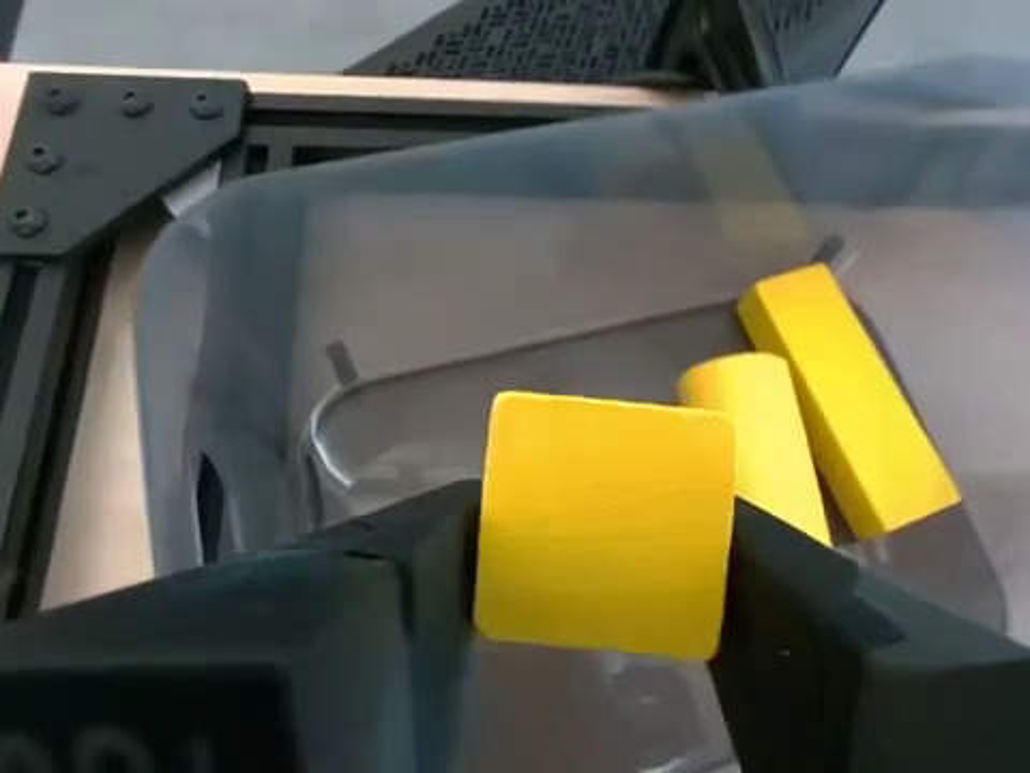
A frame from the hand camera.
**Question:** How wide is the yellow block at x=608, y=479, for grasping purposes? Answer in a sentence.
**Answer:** The width across the yellow block at x=608, y=479 works out to 0.030 m.

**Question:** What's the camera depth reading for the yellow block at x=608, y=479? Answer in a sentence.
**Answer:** The yellow block at x=608, y=479 is at a depth of 0.085 m.

